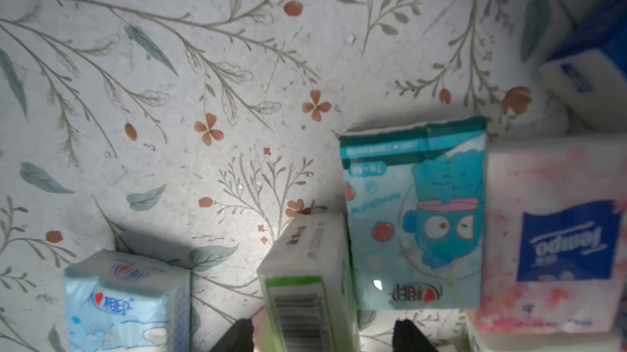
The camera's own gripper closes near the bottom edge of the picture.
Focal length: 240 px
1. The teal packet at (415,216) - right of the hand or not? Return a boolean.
true
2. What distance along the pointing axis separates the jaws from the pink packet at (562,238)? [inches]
0.5 in
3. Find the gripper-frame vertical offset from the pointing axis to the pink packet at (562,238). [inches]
1.4 in up
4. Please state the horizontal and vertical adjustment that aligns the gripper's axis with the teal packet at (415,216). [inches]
1.4 in right, 1.6 in up
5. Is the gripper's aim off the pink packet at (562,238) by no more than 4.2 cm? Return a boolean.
false
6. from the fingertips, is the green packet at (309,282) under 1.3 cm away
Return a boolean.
false
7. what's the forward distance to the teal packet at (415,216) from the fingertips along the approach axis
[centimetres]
1.8 cm
